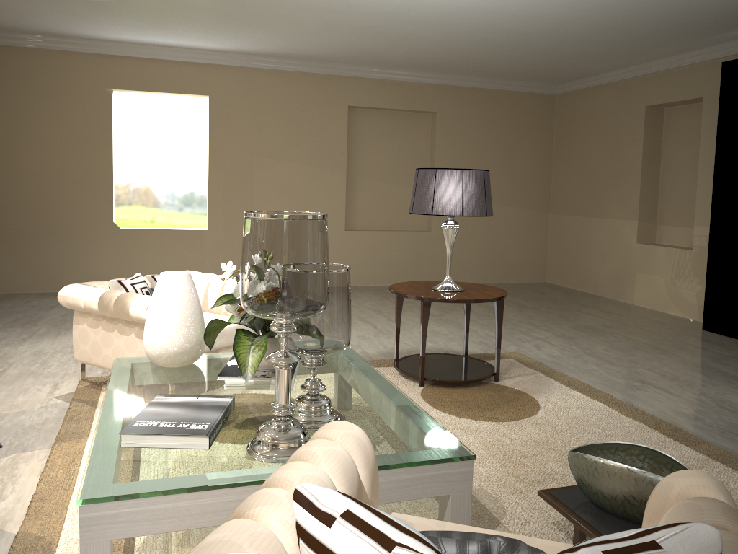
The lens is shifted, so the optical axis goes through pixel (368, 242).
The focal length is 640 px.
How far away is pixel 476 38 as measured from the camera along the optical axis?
5.43 m

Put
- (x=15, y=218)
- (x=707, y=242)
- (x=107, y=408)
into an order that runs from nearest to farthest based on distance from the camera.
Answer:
(x=707, y=242), (x=15, y=218), (x=107, y=408)

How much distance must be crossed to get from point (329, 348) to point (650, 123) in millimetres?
5346

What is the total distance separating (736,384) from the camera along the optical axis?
146 inches

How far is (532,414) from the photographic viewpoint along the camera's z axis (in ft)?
10.1

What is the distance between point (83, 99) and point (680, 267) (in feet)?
18.8

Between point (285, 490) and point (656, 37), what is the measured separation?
5251 millimetres

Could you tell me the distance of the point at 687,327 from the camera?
17.3 ft

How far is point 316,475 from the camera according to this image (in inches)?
45.9

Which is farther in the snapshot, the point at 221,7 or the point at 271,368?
the point at 221,7

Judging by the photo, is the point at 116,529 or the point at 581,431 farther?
the point at 581,431

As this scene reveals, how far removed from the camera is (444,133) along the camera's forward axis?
23.5 ft

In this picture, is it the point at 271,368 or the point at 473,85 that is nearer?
the point at 271,368

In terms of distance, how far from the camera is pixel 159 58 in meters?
6.15

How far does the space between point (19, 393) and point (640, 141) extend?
18.5ft

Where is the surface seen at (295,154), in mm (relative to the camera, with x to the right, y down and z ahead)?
(-765, -920, 6679)

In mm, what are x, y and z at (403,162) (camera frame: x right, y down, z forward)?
(387, -904, 7210)

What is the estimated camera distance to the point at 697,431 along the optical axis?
293 centimetres

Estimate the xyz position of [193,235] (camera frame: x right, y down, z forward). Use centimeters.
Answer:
(-177, -7, 643)

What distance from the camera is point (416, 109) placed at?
7.05 meters

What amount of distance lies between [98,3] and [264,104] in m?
2.08

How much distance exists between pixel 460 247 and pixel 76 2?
4.55m

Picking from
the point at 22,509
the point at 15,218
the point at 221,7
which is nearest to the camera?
the point at 22,509
